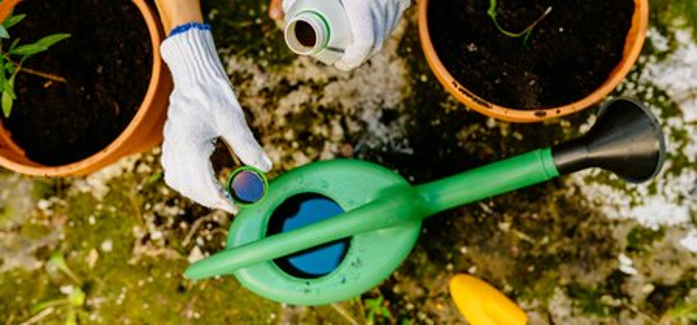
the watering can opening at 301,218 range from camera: 1.33m.
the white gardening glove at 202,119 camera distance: 1.18m.
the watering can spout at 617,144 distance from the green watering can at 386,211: 0.26m.
